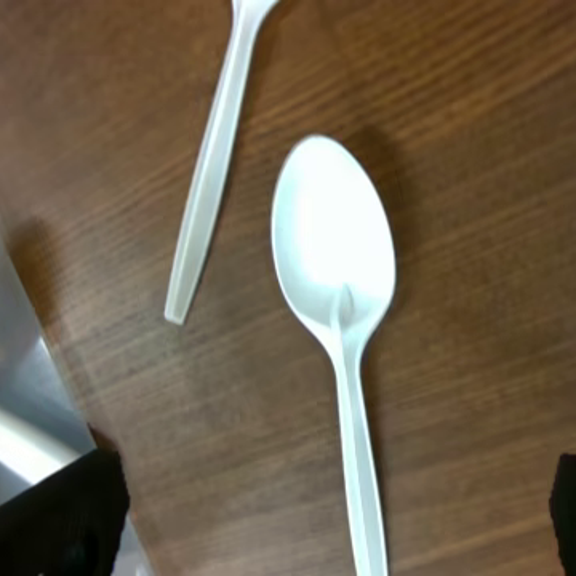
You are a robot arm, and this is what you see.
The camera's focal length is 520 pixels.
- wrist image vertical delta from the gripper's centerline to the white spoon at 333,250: up: 1.5 centimetres
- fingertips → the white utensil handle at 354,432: 8.0 centimetres
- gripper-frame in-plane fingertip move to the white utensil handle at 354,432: right: 0.5 centimetres, down: 4.5 centimetres
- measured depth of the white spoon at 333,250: 16.0 centimetres
